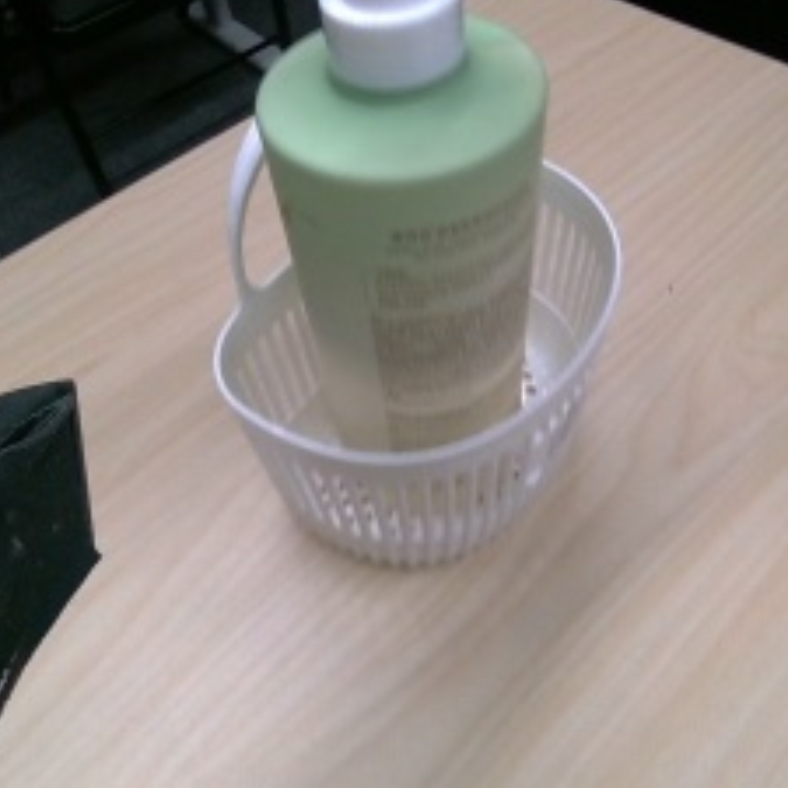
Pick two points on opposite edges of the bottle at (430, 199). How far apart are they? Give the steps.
Real size ≈ 7.1 cm
Endpoints: (278, 199), (537, 199)
Size in pixels = 537 - 278 = 259 px
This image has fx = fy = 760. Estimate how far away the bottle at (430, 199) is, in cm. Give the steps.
Distance from the camera = focal length × real size / size in pixels = 760 × 7.1 / 259 = 20.8 cm
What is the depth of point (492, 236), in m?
0.205
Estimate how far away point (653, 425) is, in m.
0.349
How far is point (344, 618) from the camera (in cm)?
30.8
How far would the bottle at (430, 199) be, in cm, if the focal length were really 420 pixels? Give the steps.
Distance from the camera = focal length × real size / size in pixels = 420 × 7.1 / 259 = 11.5 cm
